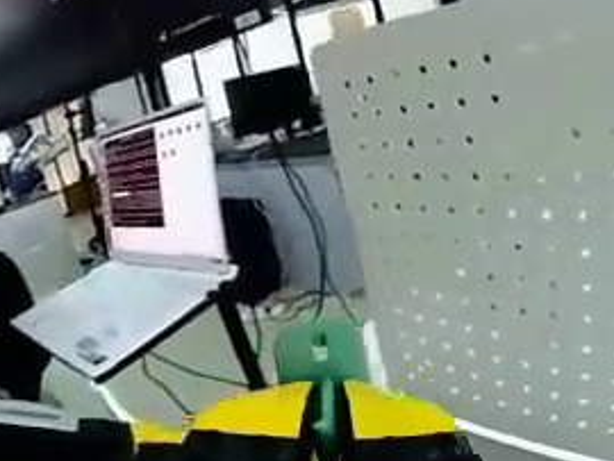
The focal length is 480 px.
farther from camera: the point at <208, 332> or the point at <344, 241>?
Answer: The point at <344, 241>.
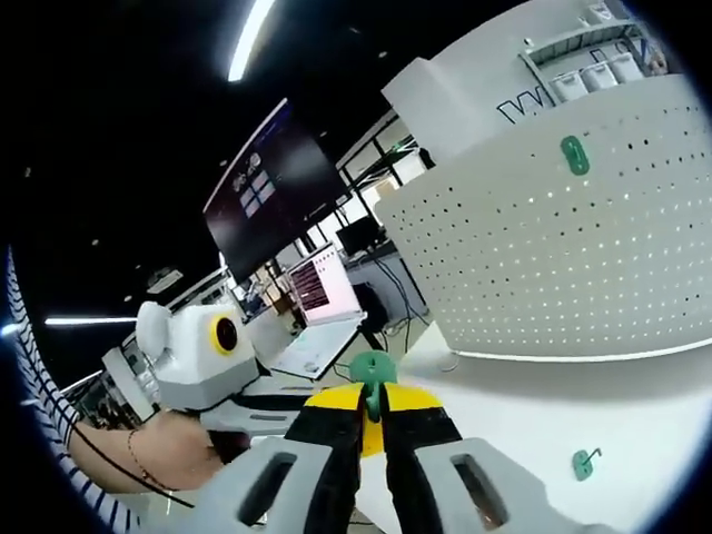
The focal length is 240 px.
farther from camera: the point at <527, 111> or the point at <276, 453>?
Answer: The point at <527, 111>.
